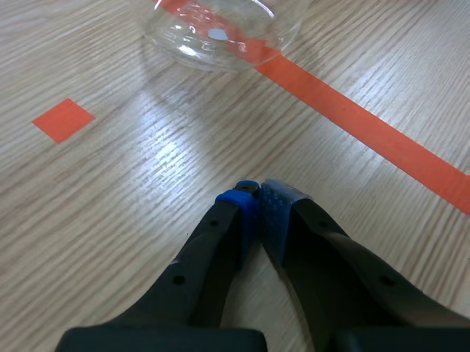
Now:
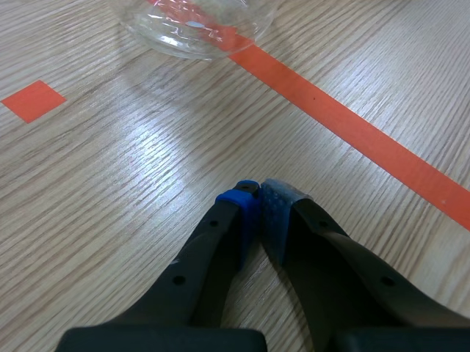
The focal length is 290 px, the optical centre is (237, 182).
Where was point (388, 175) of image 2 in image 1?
[425, 188]
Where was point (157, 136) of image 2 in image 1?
[187, 154]
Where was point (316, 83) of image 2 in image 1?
[344, 93]
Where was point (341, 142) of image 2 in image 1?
[374, 155]
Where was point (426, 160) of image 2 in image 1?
[464, 171]
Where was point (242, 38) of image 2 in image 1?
[268, 48]
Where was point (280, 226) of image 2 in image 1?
on the gripper
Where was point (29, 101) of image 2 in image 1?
[57, 120]
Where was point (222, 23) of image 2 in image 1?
[245, 31]
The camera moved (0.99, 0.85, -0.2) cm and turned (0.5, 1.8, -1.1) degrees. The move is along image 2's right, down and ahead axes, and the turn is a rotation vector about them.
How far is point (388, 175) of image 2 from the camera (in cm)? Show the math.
Match in image 1: (425, 188)
Lens distortion: small
Without the rotation = (425, 188) rotated by (-0.5, -1.8, 1.1) degrees = (412, 194)
Disparity in x = 412 - 388 = 24 px
Pixels from centre = 412 - 237 = 175 px
Depth = (focal length × move right - pixels from centre × move ahead) / disparity = (290 × 0.99 - 175 × (-0.2)) / 24 = (287.1 - (-35)) / 24 = 322.1 / 24 = 13.4 cm
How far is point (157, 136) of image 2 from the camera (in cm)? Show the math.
Match in image 1: (187, 154)
Lens distortion: small
Without the rotation = (187, 154) rotated by (-0.5, -1.8, 1.1) degrees = (178, 155)
Disparity in x = 178 - 157 = 21 px
Pixels from centre = 178 - 237 = -59 px
Depth = (focal length × move right - pixels from centre × move ahead) / disparity = (290 × 0.99 - (-59) × (-0.2)) / 21 = (287.1 - 11.8) / 21 = 275.3 / 21 = 13.1 cm
